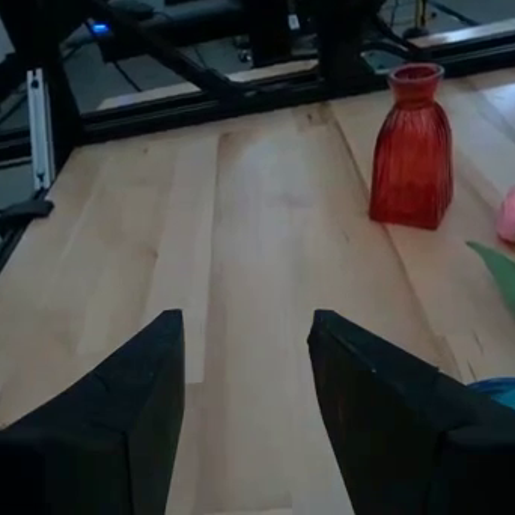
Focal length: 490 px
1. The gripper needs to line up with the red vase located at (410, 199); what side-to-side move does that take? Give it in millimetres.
139 millimetres right
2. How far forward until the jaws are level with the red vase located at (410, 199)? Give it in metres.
0.253 metres
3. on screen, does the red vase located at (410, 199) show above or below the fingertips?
above
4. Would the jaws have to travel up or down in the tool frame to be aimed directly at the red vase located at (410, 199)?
down
